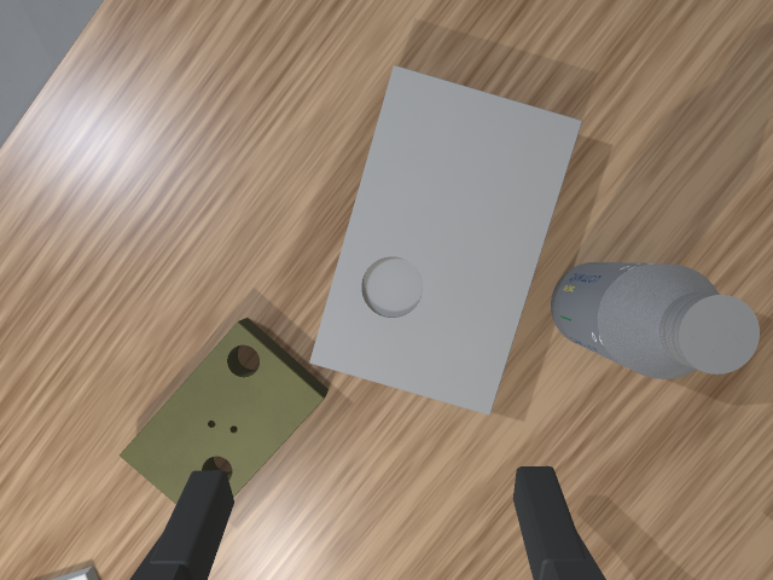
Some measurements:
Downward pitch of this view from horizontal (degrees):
86
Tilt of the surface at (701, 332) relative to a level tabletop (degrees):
0
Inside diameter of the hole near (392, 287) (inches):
1.3
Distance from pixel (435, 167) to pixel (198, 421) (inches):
7.8
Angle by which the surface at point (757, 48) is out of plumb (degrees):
90
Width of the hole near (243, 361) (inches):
0.7
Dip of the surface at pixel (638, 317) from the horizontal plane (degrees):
60
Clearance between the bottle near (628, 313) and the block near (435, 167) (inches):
0.9
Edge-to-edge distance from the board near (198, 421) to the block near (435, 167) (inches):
0.5
